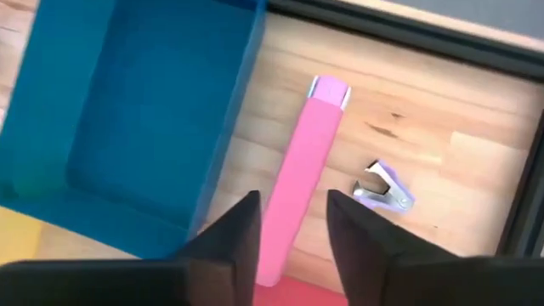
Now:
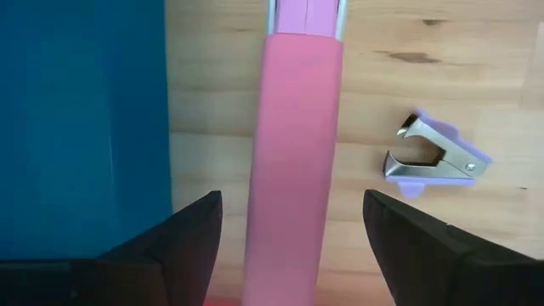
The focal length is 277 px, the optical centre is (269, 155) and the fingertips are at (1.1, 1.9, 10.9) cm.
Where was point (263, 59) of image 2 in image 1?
[302, 109]
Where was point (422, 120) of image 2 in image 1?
[379, 164]
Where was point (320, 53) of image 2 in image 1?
[330, 113]
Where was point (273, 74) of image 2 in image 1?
[306, 115]
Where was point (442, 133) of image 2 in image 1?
[388, 174]
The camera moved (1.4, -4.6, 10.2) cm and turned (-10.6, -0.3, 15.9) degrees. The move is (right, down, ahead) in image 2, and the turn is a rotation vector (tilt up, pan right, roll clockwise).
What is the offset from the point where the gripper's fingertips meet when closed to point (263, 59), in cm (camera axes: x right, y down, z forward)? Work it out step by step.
Match in image 1: (302, 109)
Lens distortion: small
Without the rotation = (302, 109) rotated by (10.6, 0.3, -15.9) degrees = (283, 47)
Disparity in x = 283 - 263 = 20 px
Pixels from centre = 283 - 269 = 14 px
Depth = (focal length * move right - pixels from centre * move ahead) / disparity = (277 * 1.4 - 14 * 10.2) / 20 = (387.8 - 142.8) / 20 = 245 / 20 = 12.2 cm
Right of the camera = (x - centre x) * depth / focal length = (263 - 269) * 12.2 / 277 = -0.3 cm
Down from the camera = (y - centre y) * depth / focal length = (59 - 155) * 12.2 / 277 = -4.2 cm
From the fingertips = (right, down, depth) - fingertips = (-0.3, -4.2, 12.2) - (1.1, 1.9, 10.9) = (-1.4, -6.1, 1.3) cm
Would the fingertips close on that exact spot? no
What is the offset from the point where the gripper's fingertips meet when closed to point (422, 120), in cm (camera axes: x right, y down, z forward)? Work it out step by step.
Match in image 1: (379, 164)
Lens distortion: small
Without the rotation = (379, 164) rotated by (10.6, 0.3, -15.9) degrees = (374, 81)
Disparity in x = 374 - 422 = -48 px
Pixels from centre = 374 - 269 = 105 px
Depth = (focal length * move right - pixels from centre * move ahead) / disparity = (277 * 1.4 - 105 * 10.2) / (-48) = (387.8 - 1071) / (-48) = -683.2 / (-48) = 14.2 cm
Right of the camera = (x - centre x) * depth / focal length = (422 - 269) * 14.2 / 277 = 7.8 cm
Down from the camera = (y - centre y) * depth / focal length = (120 - 155) * 14.2 / 277 = -1.8 cm
From the fingertips = (right, down, depth) - fingertips = (7.8, -1.8, 14.2) - (1.1, 1.9, 10.9) = (6.7, -3.7, 3.3) cm
Would the fingertips close on that exact spot? no
